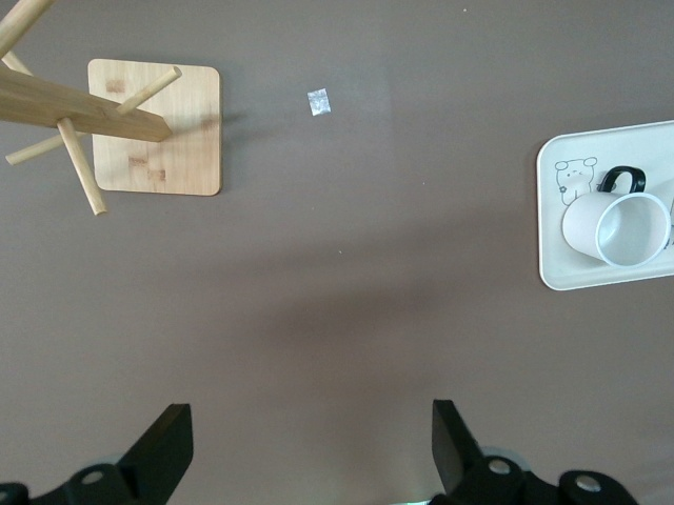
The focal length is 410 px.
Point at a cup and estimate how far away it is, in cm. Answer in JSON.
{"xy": [623, 230], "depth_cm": 57.5}
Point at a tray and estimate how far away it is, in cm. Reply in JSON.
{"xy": [574, 162], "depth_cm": 55.7}
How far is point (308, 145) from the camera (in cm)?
53.6
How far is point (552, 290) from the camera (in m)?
0.597
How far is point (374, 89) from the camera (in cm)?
52.5
